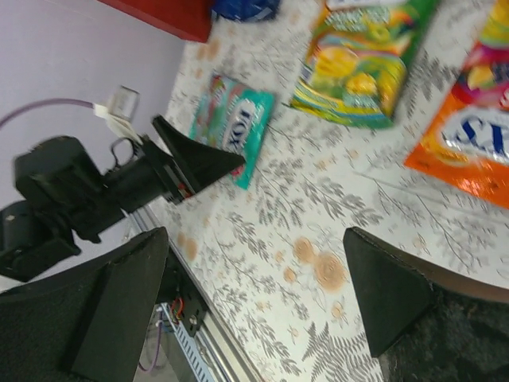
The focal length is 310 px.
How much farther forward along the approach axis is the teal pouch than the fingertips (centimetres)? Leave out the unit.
29.4
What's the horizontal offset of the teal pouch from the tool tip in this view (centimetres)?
left: 3.6
